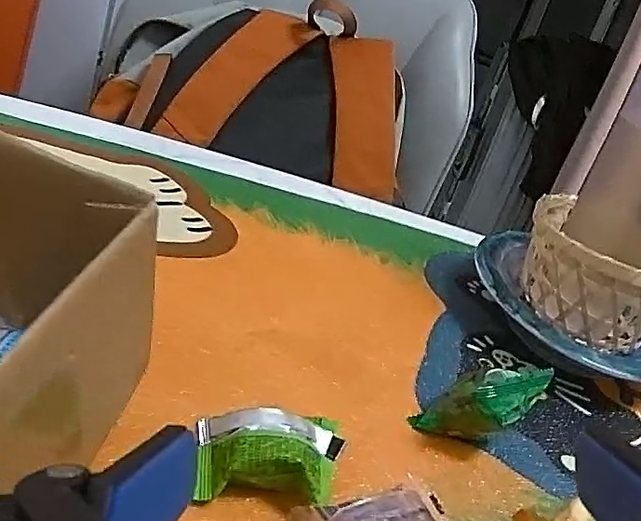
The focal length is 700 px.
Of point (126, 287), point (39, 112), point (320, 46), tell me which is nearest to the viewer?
point (126, 287)

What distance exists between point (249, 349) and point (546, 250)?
0.195 metres

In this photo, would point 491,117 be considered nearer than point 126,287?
No

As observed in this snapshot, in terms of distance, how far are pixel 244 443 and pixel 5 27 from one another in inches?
34.55

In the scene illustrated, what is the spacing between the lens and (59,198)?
24.9 cm

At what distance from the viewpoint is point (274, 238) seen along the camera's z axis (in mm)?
454

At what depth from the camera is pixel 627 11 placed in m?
2.140

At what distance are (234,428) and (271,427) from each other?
15mm

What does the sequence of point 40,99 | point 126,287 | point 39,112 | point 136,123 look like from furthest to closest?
point 40,99 → point 136,123 → point 39,112 → point 126,287

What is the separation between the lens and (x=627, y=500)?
108 mm

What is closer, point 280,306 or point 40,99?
point 280,306

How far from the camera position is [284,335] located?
370 mm

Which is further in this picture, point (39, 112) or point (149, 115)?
point (149, 115)

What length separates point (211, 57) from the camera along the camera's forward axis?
0.758m

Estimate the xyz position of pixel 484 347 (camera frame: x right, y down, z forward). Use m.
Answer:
(0.101, 0.054, 0.418)

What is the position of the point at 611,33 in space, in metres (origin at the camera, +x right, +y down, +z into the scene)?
(1.025, -0.823, 2.232)

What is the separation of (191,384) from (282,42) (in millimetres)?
563

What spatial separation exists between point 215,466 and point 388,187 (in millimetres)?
513

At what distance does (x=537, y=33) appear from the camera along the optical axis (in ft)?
9.905

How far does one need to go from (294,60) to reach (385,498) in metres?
0.612

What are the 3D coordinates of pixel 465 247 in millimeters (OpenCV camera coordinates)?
(112, -10, 530)

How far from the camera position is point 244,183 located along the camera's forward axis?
50.8 centimetres

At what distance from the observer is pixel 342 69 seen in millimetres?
770
